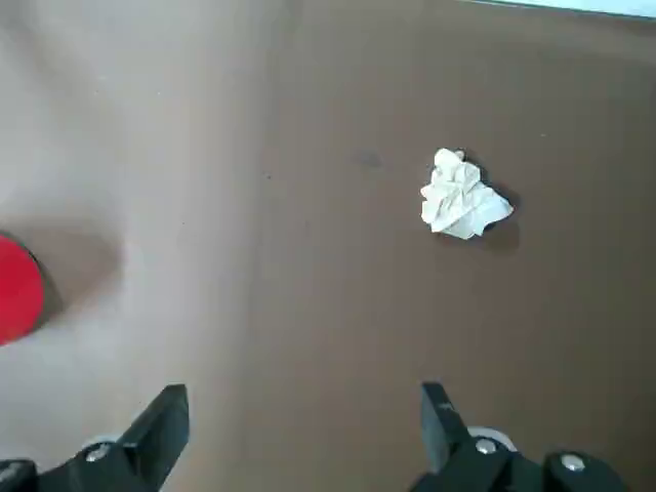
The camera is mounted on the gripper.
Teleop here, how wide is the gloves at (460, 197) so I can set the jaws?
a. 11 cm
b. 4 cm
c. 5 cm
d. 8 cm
a

